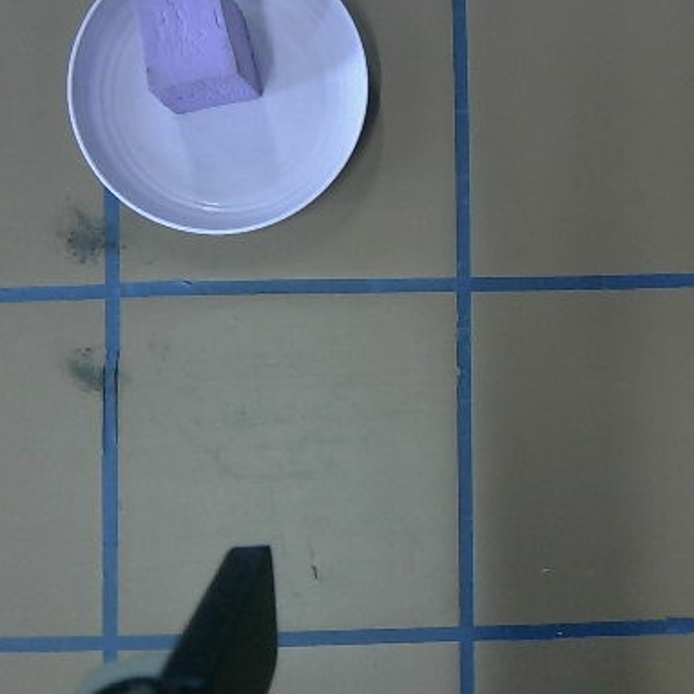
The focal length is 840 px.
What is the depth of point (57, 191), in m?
0.578
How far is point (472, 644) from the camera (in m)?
0.572
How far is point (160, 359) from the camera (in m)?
0.575
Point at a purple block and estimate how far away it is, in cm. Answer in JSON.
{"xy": [192, 31], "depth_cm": 52.2}
